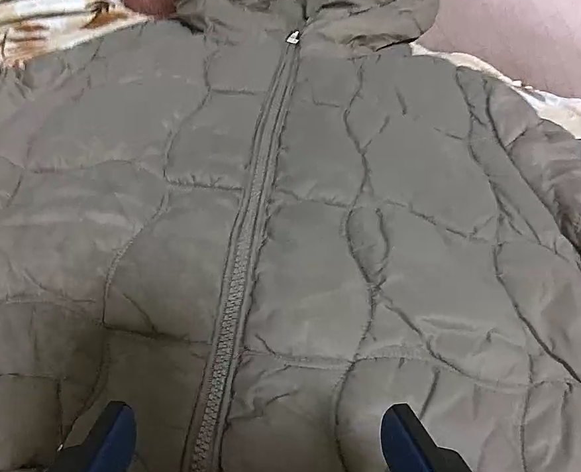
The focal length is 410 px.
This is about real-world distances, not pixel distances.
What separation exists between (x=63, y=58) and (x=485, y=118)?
1.249ft

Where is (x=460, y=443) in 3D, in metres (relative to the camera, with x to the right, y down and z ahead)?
(0.074, 0.084, 0.145)

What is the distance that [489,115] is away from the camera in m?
0.32

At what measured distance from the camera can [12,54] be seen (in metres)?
0.39

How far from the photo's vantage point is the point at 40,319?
0.16 m

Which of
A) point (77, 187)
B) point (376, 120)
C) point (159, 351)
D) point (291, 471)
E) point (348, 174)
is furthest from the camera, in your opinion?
point (376, 120)

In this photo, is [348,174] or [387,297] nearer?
[387,297]

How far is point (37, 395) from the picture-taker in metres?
0.13

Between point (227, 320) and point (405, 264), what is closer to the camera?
point (227, 320)

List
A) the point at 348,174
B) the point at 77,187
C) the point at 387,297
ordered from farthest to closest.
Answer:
1. the point at 348,174
2. the point at 77,187
3. the point at 387,297

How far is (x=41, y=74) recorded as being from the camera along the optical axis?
29.3 cm

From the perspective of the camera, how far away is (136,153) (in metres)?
0.24

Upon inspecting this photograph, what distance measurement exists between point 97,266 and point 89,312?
0.085 feet

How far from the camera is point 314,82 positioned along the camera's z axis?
1.008 feet

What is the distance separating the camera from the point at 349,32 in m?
0.35

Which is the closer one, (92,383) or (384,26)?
(92,383)

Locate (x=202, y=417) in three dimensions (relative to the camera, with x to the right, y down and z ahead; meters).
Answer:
(-0.034, 0.071, 0.145)

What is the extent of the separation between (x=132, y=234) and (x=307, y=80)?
0.19 meters

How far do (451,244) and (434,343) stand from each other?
0.07 m

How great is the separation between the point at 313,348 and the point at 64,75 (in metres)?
0.30

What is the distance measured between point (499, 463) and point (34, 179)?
0.960ft

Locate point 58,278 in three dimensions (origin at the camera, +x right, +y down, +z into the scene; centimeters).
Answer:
(-11.2, 1.8, 17.3)

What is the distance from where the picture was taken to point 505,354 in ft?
0.58
